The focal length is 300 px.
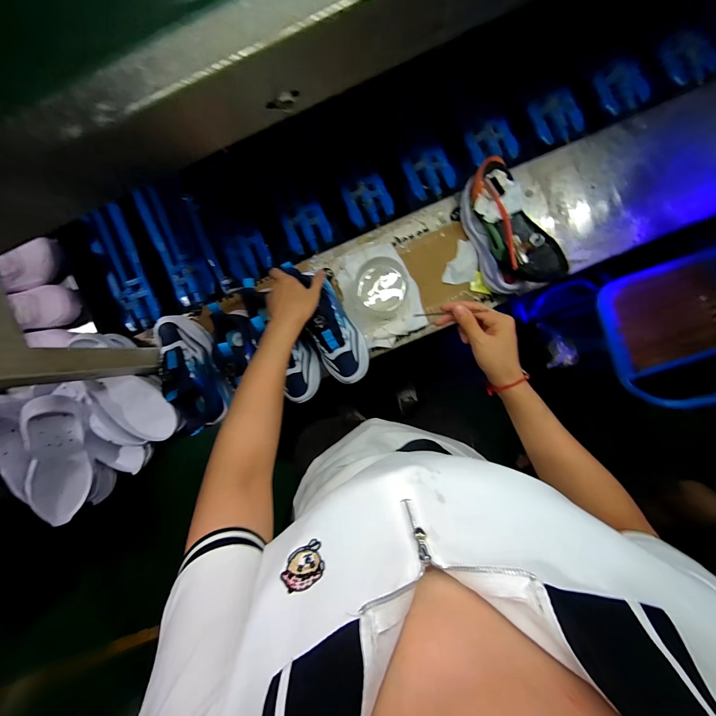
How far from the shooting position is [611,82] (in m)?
0.630

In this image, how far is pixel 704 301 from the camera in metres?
0.855

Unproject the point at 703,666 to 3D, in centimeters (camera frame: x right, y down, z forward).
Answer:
(16.9, 15.1, 14.8)

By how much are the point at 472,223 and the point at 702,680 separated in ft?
1.960

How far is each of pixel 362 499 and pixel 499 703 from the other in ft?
0.429

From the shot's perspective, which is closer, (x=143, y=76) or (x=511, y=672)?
(x=511, y=672)

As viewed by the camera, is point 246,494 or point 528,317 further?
point 528,317

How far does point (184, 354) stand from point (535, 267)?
0.655 m

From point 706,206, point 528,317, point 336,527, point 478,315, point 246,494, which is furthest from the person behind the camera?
point 528,317

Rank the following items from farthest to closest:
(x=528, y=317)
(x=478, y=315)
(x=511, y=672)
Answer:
1. (x=528, y=317)
2. (x=478, y=315)
3. (x=511, y=672)

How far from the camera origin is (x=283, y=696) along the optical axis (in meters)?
0.152

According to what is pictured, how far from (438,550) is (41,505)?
2.448ft

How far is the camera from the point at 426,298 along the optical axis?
0.611 metres

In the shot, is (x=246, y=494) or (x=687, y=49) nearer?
(x=246, y=494)

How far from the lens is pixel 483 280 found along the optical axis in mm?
597

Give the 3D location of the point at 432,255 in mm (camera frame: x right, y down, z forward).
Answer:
(149, -205, 608)

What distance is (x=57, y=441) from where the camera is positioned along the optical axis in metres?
0.550

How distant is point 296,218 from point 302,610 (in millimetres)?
655

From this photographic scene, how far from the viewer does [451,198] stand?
0.622 metres

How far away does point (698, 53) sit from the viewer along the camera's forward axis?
2.026 feet

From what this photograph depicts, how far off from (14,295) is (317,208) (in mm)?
606

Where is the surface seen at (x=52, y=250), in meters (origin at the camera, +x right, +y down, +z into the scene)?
(-0.632, -0.223, 0.628)

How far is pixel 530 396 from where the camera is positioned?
0.367m
